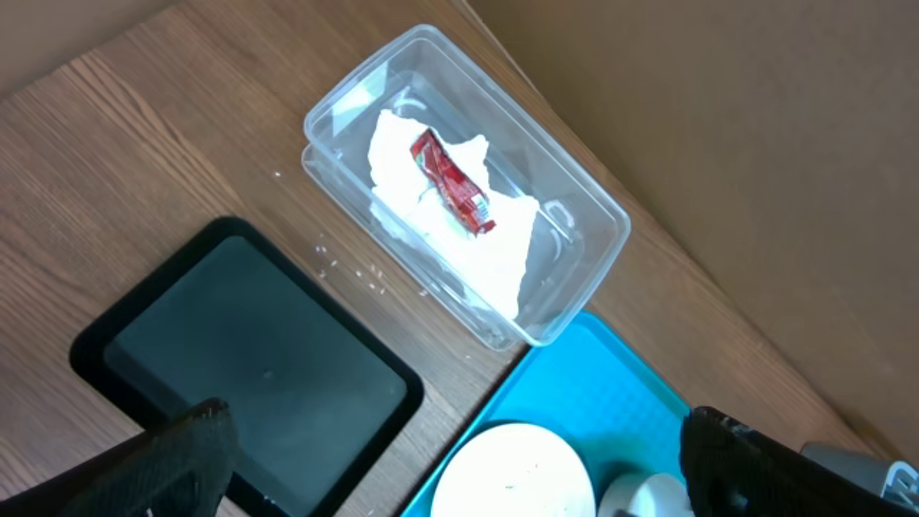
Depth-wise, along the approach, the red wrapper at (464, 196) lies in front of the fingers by 437 mm.
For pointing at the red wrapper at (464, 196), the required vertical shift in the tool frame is down.
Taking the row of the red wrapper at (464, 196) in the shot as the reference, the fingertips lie below it.
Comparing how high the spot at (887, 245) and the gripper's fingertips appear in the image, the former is higher.
